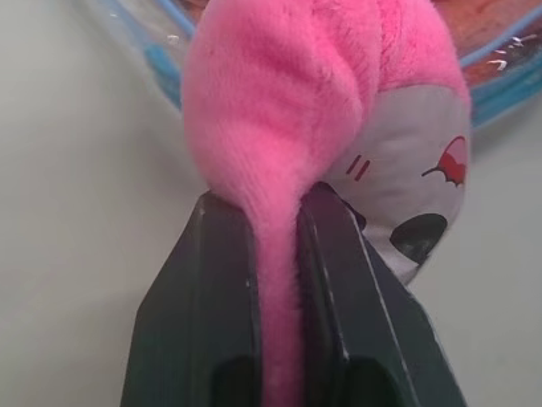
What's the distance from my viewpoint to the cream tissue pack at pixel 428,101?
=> I don't see a cream tissue pack.
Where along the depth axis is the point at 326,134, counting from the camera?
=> 8.1 cm
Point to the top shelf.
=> There isn't a top shelf in this view.
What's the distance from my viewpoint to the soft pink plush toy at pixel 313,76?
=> 7.8 cm
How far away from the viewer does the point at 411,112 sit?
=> 9.4 cm
